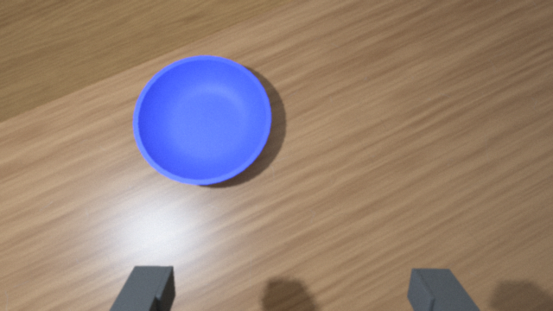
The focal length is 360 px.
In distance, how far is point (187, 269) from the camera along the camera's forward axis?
221mm

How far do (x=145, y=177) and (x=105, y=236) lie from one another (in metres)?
0.043

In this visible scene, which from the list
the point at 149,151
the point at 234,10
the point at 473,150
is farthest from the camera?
the point at 234,10

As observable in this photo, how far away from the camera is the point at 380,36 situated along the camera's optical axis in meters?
0.265

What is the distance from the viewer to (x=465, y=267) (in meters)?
0.224

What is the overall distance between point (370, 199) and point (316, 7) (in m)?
0.147

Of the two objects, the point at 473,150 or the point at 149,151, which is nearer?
the point at 149,151

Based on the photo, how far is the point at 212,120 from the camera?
242 millimetres

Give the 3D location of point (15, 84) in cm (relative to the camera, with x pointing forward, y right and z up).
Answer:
(125.7, -90.8, 24.8)

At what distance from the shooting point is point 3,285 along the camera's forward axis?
21.7cm

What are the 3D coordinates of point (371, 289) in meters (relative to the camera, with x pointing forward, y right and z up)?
(0.220, 0.058, -0.082)

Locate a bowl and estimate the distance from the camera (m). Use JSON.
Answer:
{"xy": [201, 120], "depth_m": 0.242}

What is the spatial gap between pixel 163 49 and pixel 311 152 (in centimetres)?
120.4

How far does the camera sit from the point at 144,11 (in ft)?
4.396

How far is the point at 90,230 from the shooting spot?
0.227 meters

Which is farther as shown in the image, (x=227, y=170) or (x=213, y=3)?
(x=213, y=3)

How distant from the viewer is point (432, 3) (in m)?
0.273

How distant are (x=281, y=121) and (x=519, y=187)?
16.4 centimetres
